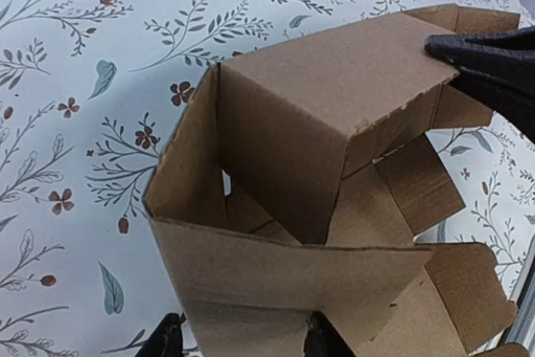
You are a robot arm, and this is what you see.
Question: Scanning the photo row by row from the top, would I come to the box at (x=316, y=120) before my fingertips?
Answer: yes

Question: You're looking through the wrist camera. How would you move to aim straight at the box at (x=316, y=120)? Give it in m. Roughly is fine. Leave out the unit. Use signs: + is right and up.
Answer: [0.02, 0.06]

